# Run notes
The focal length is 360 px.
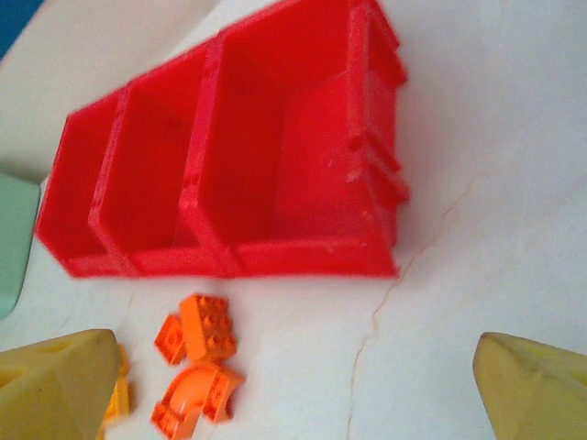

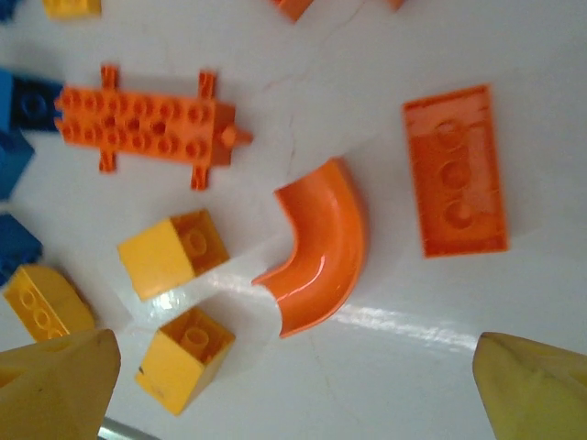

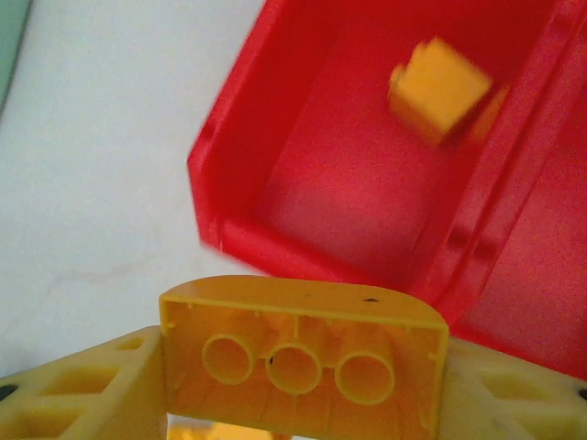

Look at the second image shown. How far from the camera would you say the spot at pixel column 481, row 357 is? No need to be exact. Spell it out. Nine centimetres.
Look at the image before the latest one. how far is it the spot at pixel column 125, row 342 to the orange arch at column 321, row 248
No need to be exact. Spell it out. Sixteen centimetres.
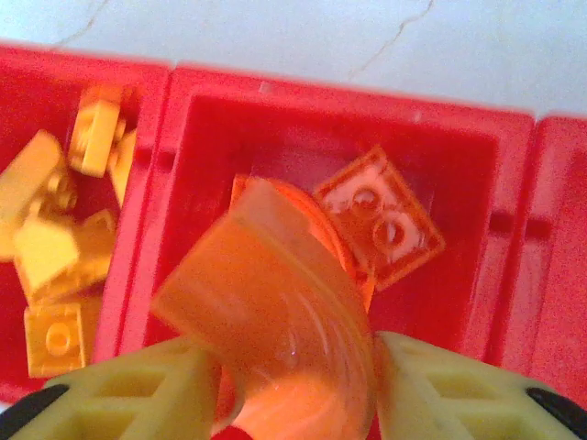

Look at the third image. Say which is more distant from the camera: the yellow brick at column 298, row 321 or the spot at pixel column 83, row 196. The spot at pixel column 83, row 196.
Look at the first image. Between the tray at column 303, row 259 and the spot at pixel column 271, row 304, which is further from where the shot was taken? The spot at pixel column 271, row 304.
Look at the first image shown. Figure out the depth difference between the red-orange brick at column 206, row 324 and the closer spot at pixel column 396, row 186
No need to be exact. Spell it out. Six centimetres.
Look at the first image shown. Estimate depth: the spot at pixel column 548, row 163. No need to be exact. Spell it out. Nineteen centimetres.
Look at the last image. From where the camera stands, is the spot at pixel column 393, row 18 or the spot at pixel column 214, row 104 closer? The spot at pixel column 214, row 104.
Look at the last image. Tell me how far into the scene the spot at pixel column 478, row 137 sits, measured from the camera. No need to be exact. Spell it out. Eleven centimetres.
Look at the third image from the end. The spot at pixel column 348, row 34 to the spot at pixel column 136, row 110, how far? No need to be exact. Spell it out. Eleven centimetres.
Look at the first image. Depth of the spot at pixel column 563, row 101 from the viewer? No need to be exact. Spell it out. Twenty centimetres.
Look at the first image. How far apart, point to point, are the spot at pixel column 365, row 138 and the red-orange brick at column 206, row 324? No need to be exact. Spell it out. Eighteen centimetres.
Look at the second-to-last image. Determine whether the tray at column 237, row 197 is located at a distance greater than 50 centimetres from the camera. Nope.
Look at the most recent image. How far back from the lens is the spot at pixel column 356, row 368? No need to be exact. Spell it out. Eight centimetres.
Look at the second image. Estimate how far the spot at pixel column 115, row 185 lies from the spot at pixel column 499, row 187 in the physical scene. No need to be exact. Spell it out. Twenty centimetres.
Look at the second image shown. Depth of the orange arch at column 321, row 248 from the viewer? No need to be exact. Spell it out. Sixteen centimetres.
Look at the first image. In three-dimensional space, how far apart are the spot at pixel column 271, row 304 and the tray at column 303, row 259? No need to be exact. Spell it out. Seven centimetres.
